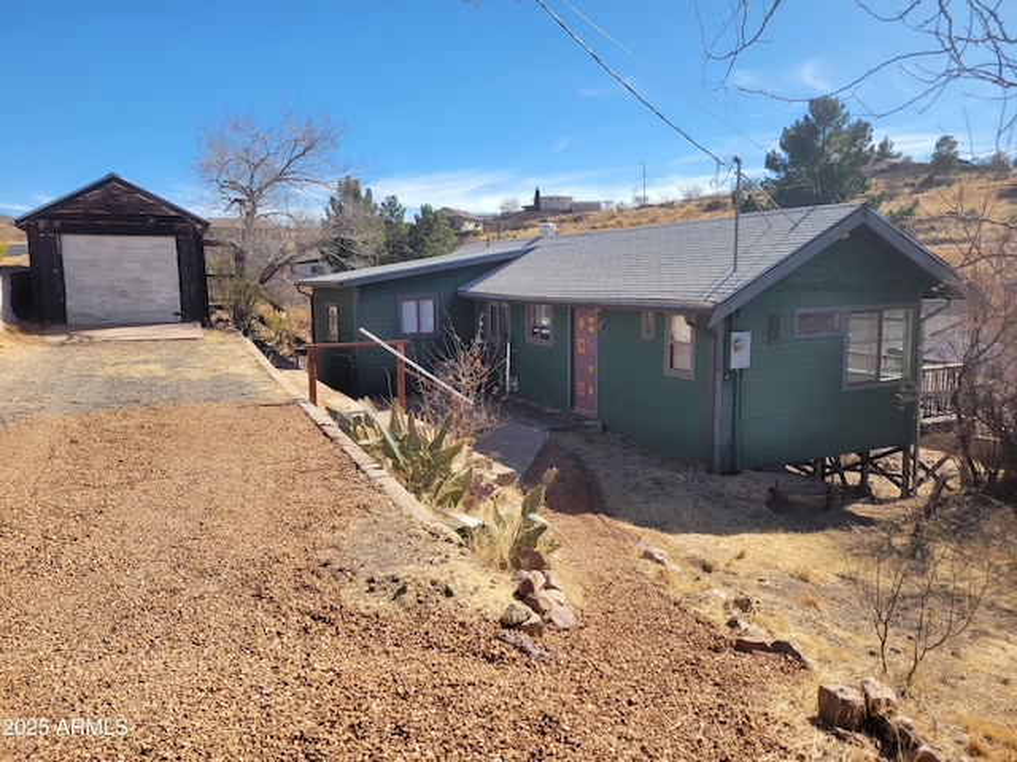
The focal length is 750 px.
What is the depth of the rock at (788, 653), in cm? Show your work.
Opposite edges: (769, 644), (811, 665)
True size ~ 27.0 cm
Size in the image = sqrt((811 - 769)**2 + (665 - 644)**2) = 47 px
Distance = focal length * true size / size in the image = 750 * 27.0 / 47 = 430.9 cm
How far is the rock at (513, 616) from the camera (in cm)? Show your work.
Opposite edges: (500, 616), (532, 616)
True size ~ 17.4 cm
Size in the image = 532 - 500 = 32 px
Distance = focal length * true size / size in the image = 750 * 17.4 / 32 = 407.8 cm
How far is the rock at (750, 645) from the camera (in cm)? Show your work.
Opposite edges: (733, 645), (769, 644)
True size ~ 20.6 cm
Size in the image = sqrt((769 - 733)**2 + (645 - 644)**2) = 36 px
Distance = focal length * true size / size in the image = 750 * 20.6 / 36 = 429.2 cm
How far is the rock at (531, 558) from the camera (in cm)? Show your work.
Opposite edges: (516, 562), (546, 562)
True size ~ 21.8 cm
Size in the image = 546 - 516 = 30 px
Distance = focal length * true size / size in the image = 750 * 21.8 / 30 = 545.0 cm
